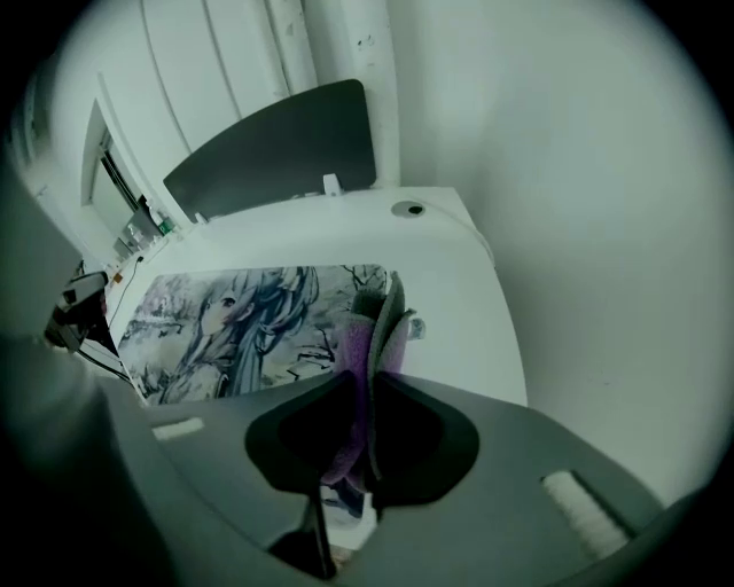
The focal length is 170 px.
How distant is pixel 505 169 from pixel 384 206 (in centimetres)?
27.1

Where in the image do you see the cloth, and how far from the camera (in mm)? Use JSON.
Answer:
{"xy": [369, 328], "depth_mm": 108}

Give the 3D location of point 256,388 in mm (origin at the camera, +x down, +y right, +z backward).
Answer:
(113, -125, -157)

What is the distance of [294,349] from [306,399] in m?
0.132

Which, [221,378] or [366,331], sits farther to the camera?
[221,378]

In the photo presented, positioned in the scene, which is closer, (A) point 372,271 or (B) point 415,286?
(B) point 415,286

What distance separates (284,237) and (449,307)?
32.3 centimetres

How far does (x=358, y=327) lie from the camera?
0.108 metres

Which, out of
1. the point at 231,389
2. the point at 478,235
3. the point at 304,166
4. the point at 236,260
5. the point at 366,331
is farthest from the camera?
the point at 304,166

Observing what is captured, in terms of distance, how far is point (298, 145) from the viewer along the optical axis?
1.040 feet

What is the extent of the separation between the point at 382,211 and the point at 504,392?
343 mm

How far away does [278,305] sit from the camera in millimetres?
224

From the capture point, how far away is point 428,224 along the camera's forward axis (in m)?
0.288

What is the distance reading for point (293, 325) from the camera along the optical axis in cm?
20.2

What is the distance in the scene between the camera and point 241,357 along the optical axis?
18.2cm

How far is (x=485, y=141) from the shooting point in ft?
0.937

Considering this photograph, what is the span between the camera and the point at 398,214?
31.7 cm

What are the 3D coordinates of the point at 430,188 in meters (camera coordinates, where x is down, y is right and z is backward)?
(-0.240, 0.151, -0.378)
